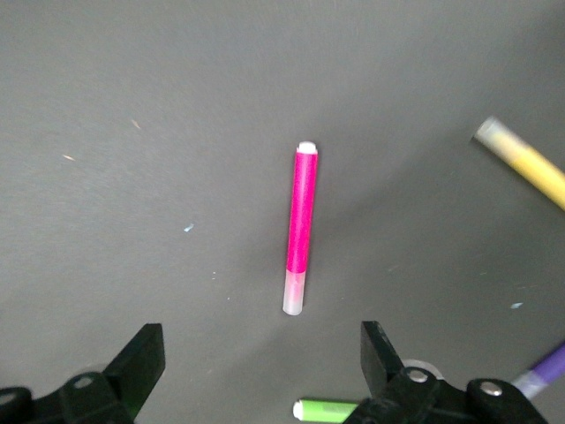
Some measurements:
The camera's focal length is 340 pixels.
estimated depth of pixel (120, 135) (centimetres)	24.7
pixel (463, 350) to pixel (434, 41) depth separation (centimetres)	5.7
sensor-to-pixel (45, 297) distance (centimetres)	26.9
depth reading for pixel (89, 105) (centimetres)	24.1
